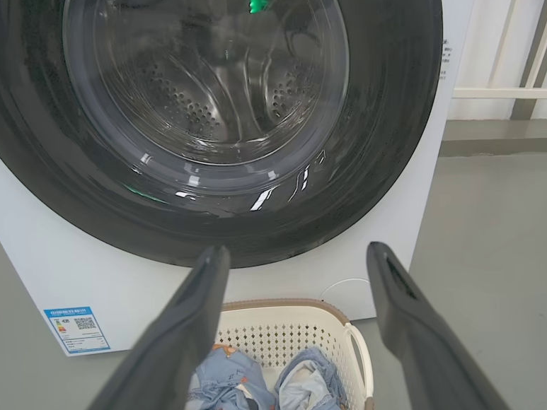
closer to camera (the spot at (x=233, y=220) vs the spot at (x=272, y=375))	The spot at (x=233, y=220).
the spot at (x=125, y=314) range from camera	21.8 inches.
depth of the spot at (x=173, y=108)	17.5 inches.
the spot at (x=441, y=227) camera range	36.0 inches.
